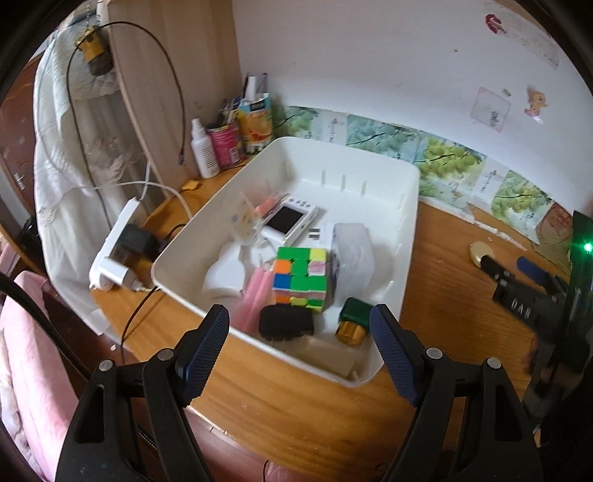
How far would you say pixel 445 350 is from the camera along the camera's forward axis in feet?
0.71

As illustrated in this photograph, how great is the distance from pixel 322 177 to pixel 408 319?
0.28 metres

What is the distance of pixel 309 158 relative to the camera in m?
0.38

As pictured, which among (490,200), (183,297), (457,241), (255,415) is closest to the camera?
(255,415)

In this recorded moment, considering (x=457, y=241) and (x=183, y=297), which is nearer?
(x=183, y=297)

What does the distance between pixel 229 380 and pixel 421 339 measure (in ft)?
0.75

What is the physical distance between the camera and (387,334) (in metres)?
0.09

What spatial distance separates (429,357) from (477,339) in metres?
0.26

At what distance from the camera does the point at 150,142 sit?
32.3 centimetres

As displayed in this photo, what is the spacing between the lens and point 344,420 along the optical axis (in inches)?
7.25

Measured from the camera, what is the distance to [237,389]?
8.22 inches

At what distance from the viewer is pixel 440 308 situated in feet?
0.83

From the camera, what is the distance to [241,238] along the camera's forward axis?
298 millimetres

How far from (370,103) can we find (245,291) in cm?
41.2

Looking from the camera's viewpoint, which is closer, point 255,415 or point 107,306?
point 255,415

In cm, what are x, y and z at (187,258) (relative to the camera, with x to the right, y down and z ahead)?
(-13.4, 1.3, 25.7)

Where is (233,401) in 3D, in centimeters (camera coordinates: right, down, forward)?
(-7.0, 16.7, 20.0)
